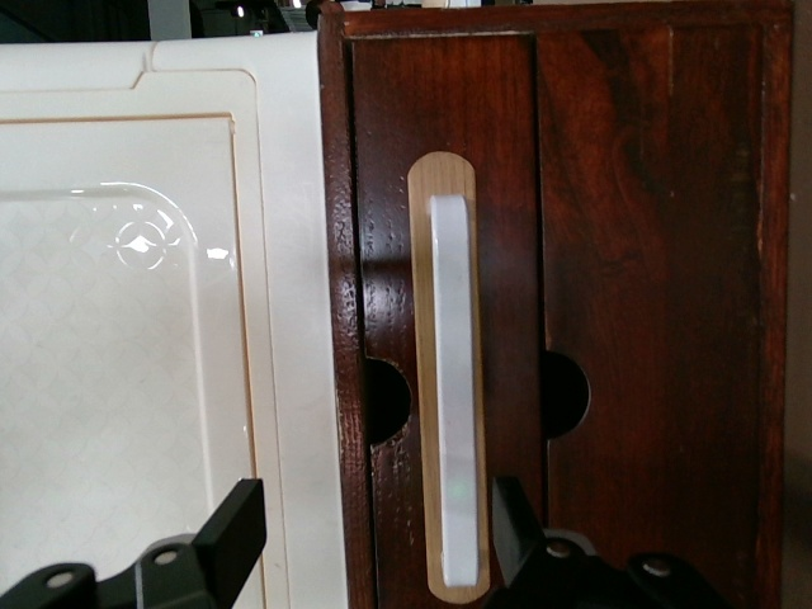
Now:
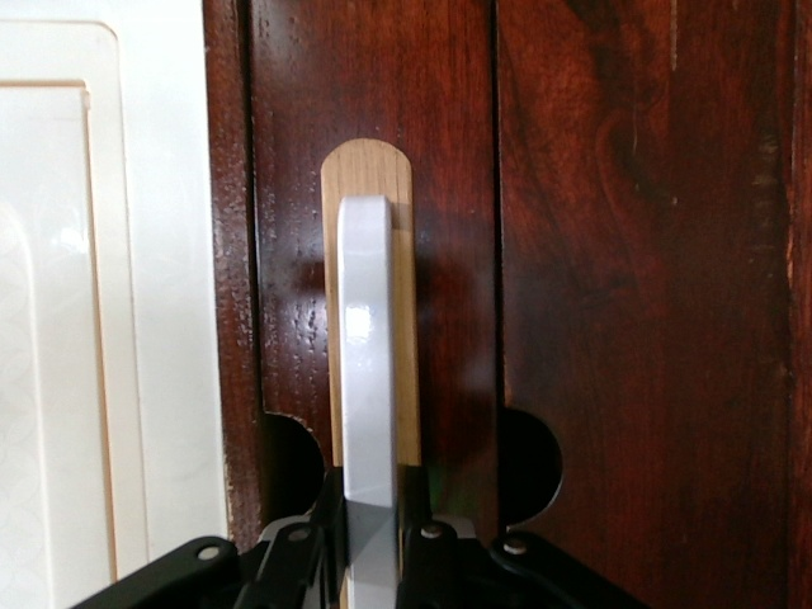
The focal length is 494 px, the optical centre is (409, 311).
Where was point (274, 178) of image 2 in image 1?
[372, 181]
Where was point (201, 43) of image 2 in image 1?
[317, 83]
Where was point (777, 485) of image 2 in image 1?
[750, 407]
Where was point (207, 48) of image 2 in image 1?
[321, 86]
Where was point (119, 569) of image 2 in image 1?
[258, 476]
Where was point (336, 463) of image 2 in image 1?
[421, 395]
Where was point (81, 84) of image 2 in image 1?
[228, 115]
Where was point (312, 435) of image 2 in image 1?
[402, 374]
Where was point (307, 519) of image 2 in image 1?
on the gripper
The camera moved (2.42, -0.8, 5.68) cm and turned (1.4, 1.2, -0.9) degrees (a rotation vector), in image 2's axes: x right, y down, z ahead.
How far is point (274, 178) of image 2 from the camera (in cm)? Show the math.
Match in image 1: (372, 181)
Lens distortion: small
With the camera's turn undone = (372, 181) rotated by (-1.4, -1.2, 0.9) degrees = (364, 193)
Disparity in x = 364 − 274 = 90 px
Pixels from centre = 364 − 409 = -45 px
Depth = (focal length × move right − pixels from centre × move ahead) ÷ disparity = (494 × 2.42 − (-45) × 5.68) ÷ 90 = (1195.48 − (-255.6)) ÷ 90 = 1451.08 ÷ 90 = 16.1 cm
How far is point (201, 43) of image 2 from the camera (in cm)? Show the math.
Match in image 1: (317, 83)
Lens distortion: small
With the camera's turn undone = (317, 83) rotated by (-1.4, -1.2, 0.9) degrees = (311, 95)
Disparity in x = 311 − 201 = 110 px
Pixels from centre = 311 − 409 = -98 px
Depth = (focal length × move right − pixels from centre × move ahead) ÷ disparity = (494 × 2.42 − (-98) × 5.68) ÷ 110 = (1195.48 − (-556.64)) ÷ 110 = 1752.12 ÷ 110 = 15.9 cm
